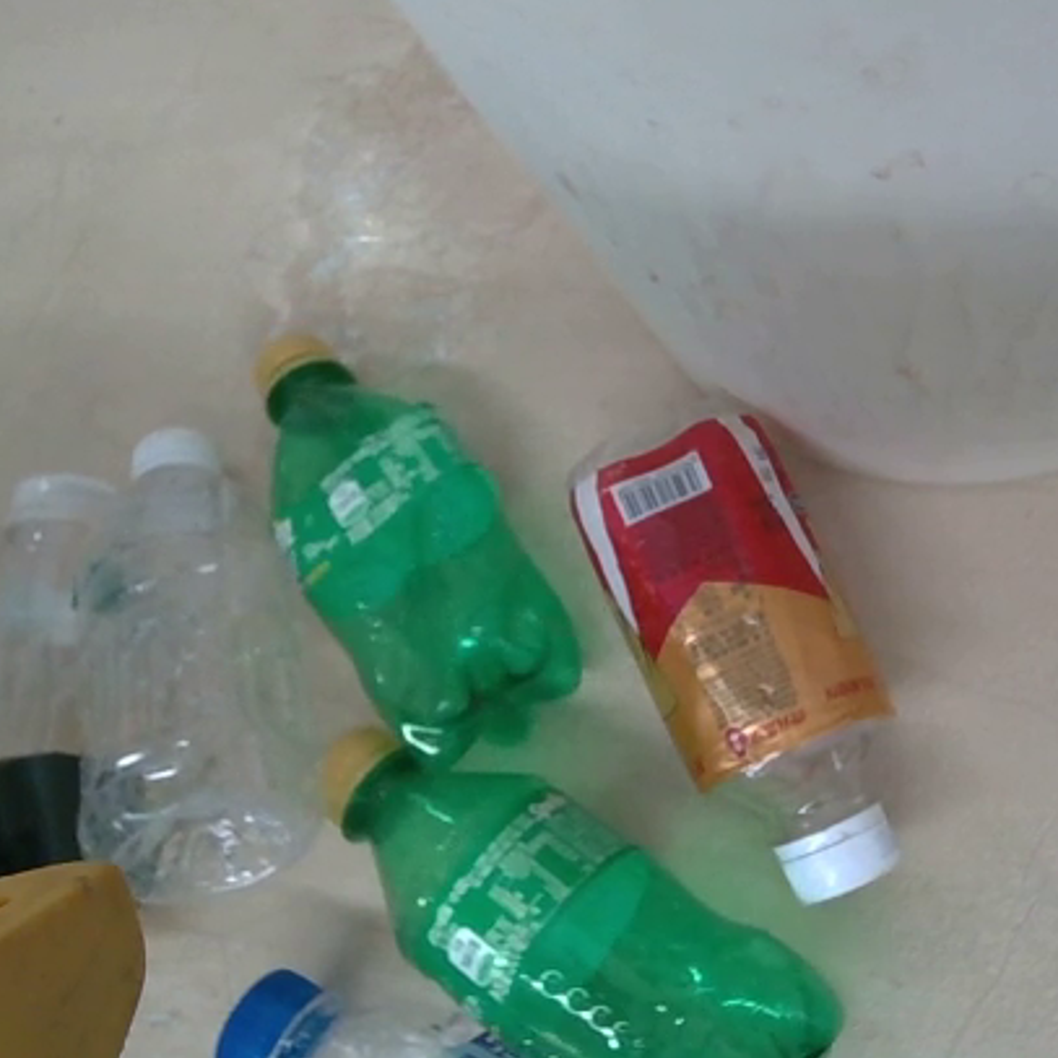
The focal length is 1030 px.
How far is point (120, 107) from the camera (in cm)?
43.8
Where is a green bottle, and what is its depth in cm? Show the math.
Location: (664, 1009)
Opposite edges: (497, 1029), (624, 843)
Size in the image = sqrt((624 - 497)^2 + (1029 - 843)^2) = 225 px
Actual size ≈ 5.5 cm
Depth = focal length * actual size / size in the image = 1030 * 5.5 / 225 = 25.2 cm
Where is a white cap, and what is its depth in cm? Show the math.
Location: (833, 864)
Opposite edges: (787, 881), (892, 834)
Size in the image = sqrt((892 - 787)^2 + (881 - 834)^2) = 115 px
Actual size ≈ 2.9 cm
Depth = focal length * actual size / size in the image = 1030 * 2.9 / 115 = 26.0 cm
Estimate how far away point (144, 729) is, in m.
0.318
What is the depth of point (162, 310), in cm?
40.6
